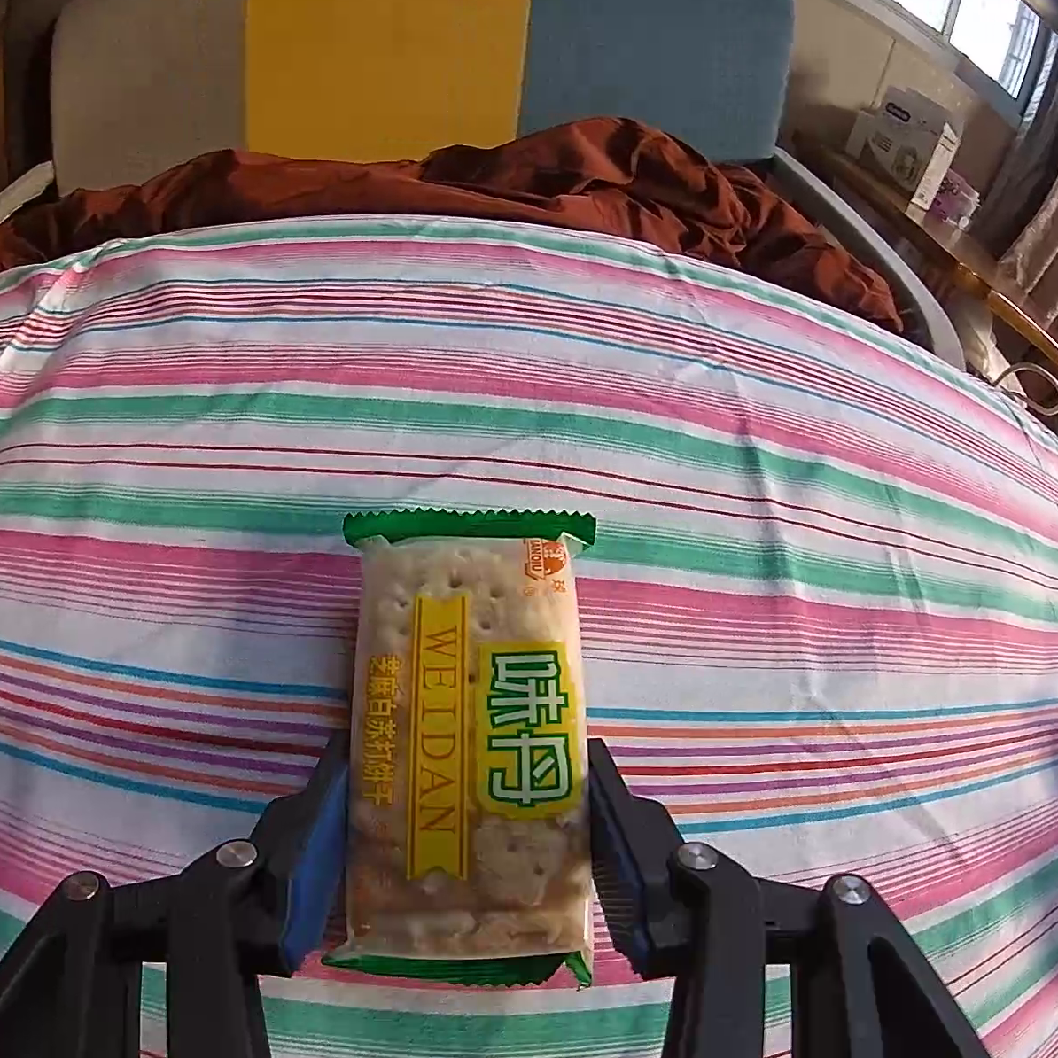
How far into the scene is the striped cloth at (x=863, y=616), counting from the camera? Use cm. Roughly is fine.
16

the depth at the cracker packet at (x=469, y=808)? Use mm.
97

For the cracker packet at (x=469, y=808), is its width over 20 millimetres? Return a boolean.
true

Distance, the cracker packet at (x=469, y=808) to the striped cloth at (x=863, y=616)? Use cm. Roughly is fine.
16

